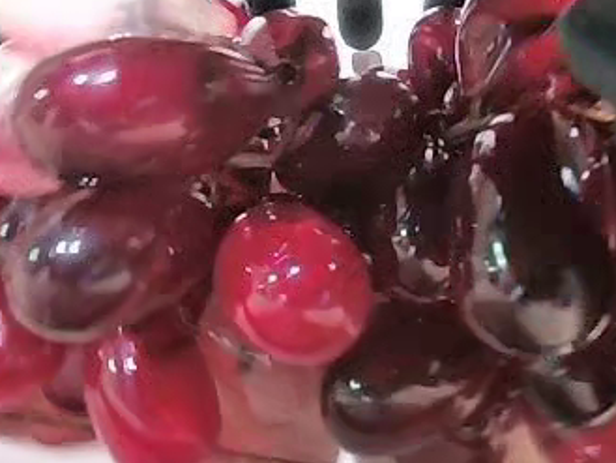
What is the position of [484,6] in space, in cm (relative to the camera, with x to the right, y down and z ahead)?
(3.1, -4.0, 9.8)

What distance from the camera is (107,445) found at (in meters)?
0.117

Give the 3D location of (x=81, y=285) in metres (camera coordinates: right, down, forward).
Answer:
(-0.029, 0.007, 0.083)

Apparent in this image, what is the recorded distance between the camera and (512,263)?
0.070 m

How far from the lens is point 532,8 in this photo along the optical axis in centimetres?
9.0

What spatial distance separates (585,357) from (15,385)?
97 mm

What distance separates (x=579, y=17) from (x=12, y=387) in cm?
11.1

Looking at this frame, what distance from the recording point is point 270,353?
86 mm

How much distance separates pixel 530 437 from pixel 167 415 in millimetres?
64

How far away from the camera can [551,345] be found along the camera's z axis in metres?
0.072

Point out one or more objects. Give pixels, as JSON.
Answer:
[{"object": "berries", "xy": [300, 257]}]

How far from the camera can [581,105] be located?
0.081 metres

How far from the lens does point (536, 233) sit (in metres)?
0.073

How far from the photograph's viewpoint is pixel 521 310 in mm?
70
